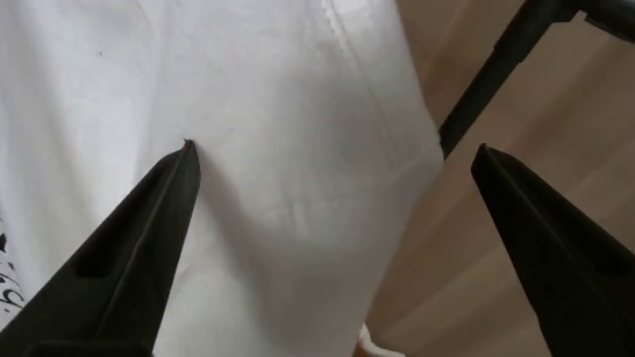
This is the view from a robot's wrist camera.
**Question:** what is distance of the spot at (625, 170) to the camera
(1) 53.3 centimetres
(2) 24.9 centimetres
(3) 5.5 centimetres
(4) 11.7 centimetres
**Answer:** (1)

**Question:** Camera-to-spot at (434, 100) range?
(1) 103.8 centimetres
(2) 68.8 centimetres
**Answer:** (2)

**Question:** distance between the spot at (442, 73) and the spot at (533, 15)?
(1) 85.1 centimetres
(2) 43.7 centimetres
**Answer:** (2)

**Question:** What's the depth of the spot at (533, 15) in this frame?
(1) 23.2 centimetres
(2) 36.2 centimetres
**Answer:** (1)

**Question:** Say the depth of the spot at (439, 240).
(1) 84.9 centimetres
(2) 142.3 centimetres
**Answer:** (1)

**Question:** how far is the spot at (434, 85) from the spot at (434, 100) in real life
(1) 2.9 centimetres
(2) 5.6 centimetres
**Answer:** (1)

